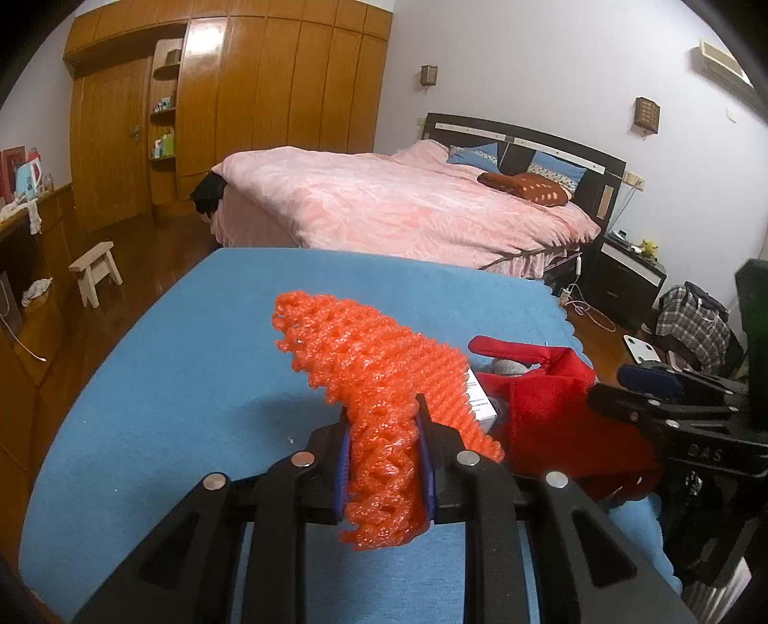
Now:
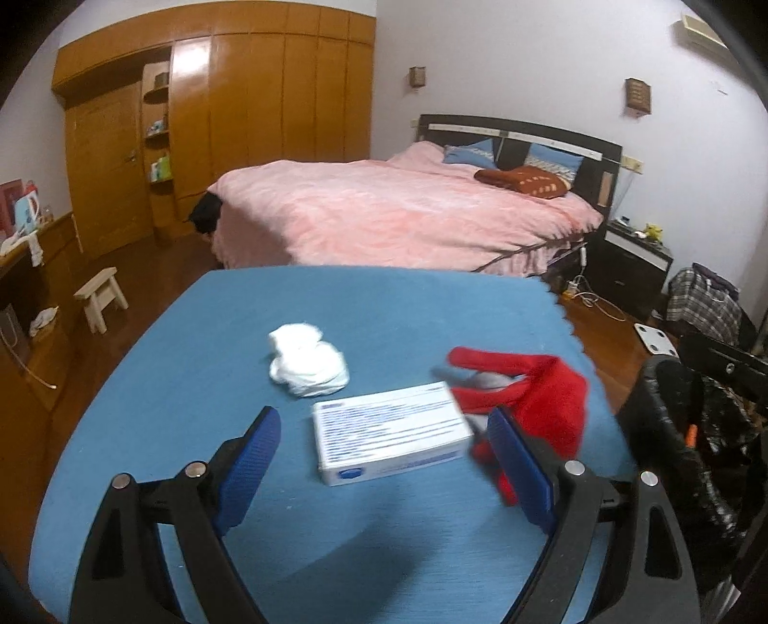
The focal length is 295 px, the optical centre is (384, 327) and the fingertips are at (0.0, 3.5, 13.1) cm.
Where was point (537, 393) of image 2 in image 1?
[552, 382]
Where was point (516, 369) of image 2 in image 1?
[533, 358]
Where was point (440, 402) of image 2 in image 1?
[465, 384]
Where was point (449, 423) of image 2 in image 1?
[474, 403]
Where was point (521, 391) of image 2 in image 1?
[537, 379]
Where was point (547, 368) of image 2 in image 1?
[561, 359]
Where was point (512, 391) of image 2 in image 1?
[530, 378]
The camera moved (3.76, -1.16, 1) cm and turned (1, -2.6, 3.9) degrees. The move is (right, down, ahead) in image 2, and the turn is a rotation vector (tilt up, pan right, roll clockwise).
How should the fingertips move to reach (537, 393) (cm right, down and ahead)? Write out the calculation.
In image 1: (552, 382)
Lens distortion: too large to triangulate
Depth ≈ 18.3 cm
Right of the camera ≈ 10.7 cm
Down from the camera ≈ 4.6 cm
Offset = (right, down, depth) - fingertips = (10.7, 4.6, 18.3) - (0.0, 3.5, 13.1) = (10.7, 1.1, 5.2) cm
Between the fingers? no
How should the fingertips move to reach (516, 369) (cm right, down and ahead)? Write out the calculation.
In image 1: (533, 358)
Lens distortion: too large to triangulate
Depth ≈ 21.7 cm
Right of the camera ≈ 10.5 cm
Down from the camera ≈ 3.3 cm
Offset = (right, down, depth) - fingertips = (10.5, 3.3, 21.7) - (0.0, 3.5, 13.1) = (10.5, -0.2, 8.6) cm
Between the fingers? no
